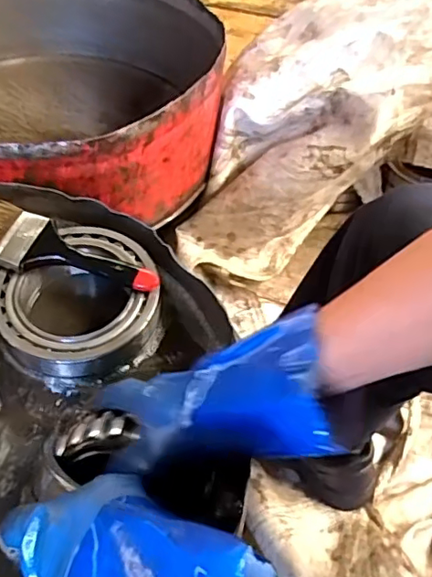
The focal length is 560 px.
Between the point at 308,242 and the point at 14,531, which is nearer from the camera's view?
the point at 14,531

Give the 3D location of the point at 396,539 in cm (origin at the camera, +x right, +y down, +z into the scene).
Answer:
(23.2, 32.3, 74.1)

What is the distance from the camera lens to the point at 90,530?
344mm

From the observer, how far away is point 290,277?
3.453ft

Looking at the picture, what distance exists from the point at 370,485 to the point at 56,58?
0.97 metres

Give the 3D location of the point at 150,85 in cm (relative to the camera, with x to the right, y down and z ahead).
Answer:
(-13.2, -40.3, 109.8)

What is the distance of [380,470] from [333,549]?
150 millimetres

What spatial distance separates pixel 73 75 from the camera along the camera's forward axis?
1.10m

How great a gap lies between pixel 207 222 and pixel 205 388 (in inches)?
20.97

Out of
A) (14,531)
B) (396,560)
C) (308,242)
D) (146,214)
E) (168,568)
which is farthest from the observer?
(308,242)

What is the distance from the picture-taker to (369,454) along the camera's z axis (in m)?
0.74

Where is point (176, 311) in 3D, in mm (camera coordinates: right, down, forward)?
(-43, 24, 593)

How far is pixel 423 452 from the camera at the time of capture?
88.7cm

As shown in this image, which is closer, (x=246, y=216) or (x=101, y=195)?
(x=101, y=195)

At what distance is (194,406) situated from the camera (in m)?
0.40

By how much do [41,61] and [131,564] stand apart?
104.3 cm

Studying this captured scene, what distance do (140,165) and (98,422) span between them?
394 mm

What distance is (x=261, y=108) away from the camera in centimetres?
87.0

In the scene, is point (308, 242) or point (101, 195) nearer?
point (101, 195)

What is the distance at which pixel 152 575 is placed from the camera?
30.8 centimetres

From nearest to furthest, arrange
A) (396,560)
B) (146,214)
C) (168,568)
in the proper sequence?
(168,568) → (396,560) → (146,214)

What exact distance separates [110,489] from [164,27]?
91.1 cm

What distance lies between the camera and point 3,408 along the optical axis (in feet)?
1.67
